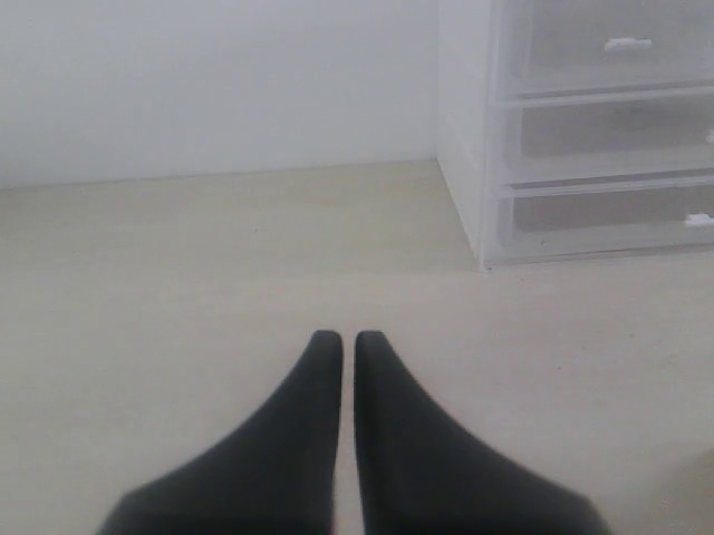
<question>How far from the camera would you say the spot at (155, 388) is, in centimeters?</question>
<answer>That's 39.6 centimeters.</answer>
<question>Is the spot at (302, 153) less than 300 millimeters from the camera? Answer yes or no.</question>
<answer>no</answer>
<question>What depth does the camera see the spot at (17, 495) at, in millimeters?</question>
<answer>Looks like 328 millimeters.</answer>
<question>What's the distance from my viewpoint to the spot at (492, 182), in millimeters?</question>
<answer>About 448 millimeters.</answer>
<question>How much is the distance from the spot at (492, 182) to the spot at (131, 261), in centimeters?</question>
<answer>Roughly 35.5 centimeters.</answer>
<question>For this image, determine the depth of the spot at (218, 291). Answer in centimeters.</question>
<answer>Close to 49.2 centimeters.</answer>
